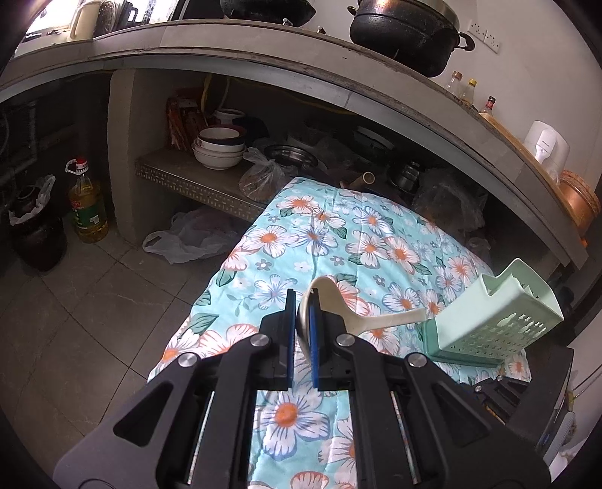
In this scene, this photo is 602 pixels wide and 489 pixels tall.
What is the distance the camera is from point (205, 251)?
2.680 ft

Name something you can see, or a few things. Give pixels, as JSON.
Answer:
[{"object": "cream ladle", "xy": [339, 309]}]

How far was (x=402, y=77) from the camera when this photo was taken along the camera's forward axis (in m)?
0.28

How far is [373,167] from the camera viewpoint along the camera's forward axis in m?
0.79

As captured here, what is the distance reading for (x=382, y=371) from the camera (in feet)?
0.20

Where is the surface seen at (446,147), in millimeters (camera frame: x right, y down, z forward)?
(273, -173, 351)

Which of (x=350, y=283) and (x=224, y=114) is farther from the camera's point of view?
(x=224, y=114)

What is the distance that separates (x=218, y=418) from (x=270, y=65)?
452 mm

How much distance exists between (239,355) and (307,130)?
2.661 ft

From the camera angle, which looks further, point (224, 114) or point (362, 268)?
point (224, 114)

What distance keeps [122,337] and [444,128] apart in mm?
972

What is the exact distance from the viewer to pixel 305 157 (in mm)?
716

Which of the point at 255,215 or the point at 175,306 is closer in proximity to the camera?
the point at 255,215

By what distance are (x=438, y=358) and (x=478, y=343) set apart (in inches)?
2.09

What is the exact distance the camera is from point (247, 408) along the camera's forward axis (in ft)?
0.16

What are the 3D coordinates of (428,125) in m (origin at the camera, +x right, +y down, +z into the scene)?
(0.218, -0.196, 0.321)

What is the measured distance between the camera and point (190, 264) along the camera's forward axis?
31.62 inches

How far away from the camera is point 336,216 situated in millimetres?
374
